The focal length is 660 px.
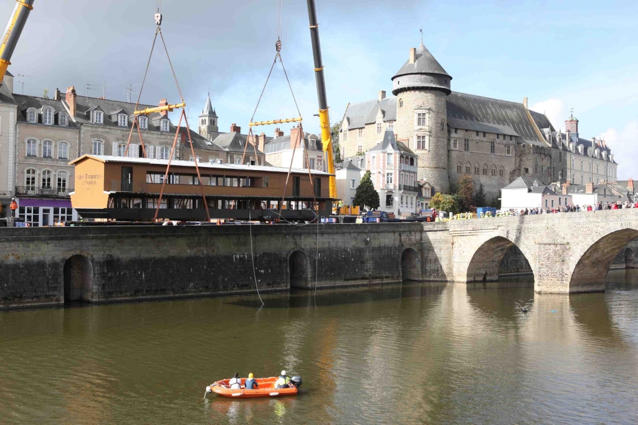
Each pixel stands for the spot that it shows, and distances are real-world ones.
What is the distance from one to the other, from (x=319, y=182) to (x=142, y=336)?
2007 cm

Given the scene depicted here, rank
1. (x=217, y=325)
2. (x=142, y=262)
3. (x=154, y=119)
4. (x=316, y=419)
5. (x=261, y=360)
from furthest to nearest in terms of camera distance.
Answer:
(x=154, y=119) → (x=142, y=262) → (x=217, y=325) → (x=261, y=360) → (x=316, y=419)

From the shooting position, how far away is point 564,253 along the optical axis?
135 feet

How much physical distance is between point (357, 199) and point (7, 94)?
125ft

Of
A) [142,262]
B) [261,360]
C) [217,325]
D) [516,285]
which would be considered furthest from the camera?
[516,285]

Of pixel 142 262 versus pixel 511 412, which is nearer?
pixel 511 412

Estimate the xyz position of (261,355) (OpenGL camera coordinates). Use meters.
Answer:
(-2.26, -5.66, -26.33)

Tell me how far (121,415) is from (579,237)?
1191 inches

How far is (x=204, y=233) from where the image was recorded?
1574 inches

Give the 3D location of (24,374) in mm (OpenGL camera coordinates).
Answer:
(-10297, -5655, -23250)

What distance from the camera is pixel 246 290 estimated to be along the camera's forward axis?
41.5 m

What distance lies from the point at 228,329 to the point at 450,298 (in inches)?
666

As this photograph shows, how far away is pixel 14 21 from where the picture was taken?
3434cm

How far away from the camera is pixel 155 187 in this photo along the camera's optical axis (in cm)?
3831

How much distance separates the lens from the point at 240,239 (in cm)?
4159

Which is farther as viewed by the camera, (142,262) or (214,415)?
(142,262)

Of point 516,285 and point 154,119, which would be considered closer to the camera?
point 516,285

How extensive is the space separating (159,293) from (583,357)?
74.5ft

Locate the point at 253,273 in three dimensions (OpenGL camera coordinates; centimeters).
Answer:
(-415, -387, -4197)

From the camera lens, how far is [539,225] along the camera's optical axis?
42.8 metres

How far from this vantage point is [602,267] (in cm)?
4334

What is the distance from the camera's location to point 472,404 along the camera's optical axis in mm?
20812

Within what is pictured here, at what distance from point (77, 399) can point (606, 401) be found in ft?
54.8
